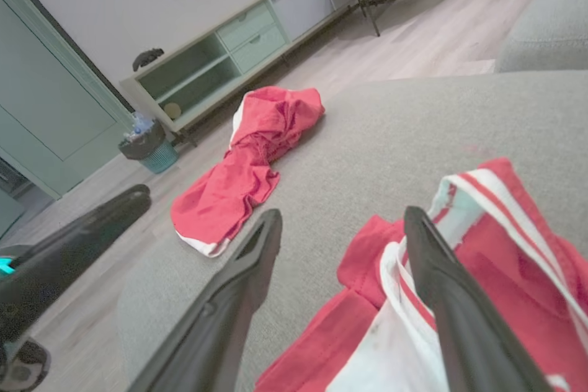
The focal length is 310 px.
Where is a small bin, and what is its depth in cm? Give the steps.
Pixel: (149, 149)
Endpoints: (139, 136), (162, 171)
Size in pixels = √((162 − 139)² + (171 − 136)²) = 42 px
Physical size ≈ 22.7 cm
Depth = focal length × physical size ÷ size in pixels = 310 × 22.7 ÷ 42 = 167.5 cm
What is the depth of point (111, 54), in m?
1.988
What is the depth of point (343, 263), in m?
0.183
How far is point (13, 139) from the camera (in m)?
2.124
